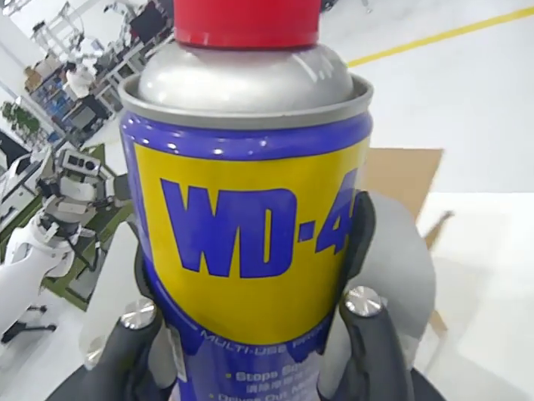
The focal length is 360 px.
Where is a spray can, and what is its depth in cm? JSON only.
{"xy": [245, 125], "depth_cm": 7.1}
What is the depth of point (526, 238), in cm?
45.0
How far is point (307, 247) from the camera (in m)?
0.09
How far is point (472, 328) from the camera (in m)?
0.42
